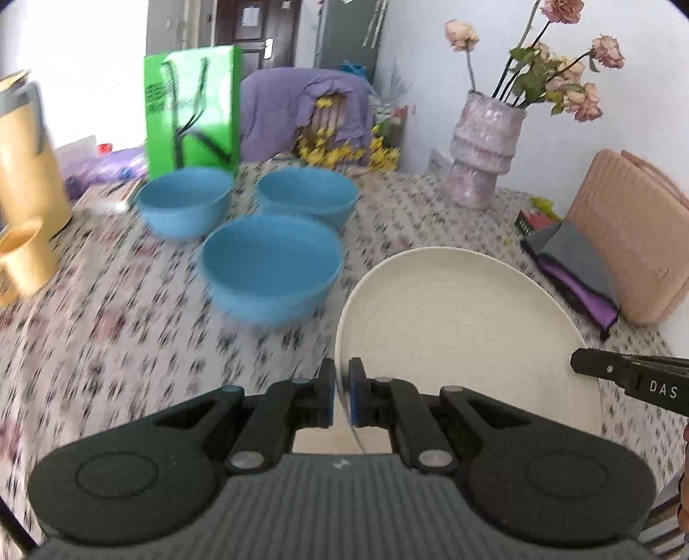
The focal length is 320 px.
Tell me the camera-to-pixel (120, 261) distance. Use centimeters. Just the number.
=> 38.1
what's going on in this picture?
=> a black gripper is over a cluttered table with a patterned cloth, where a big cream plate is tilted up near some blue bowls, bags and a vase of flowers.
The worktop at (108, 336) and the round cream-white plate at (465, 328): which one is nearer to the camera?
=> round cream-white plate
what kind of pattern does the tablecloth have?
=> rows of dark, handwriting-like print with pinkish patches
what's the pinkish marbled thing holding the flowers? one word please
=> vase
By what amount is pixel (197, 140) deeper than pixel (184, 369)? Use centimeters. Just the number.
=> 21.0
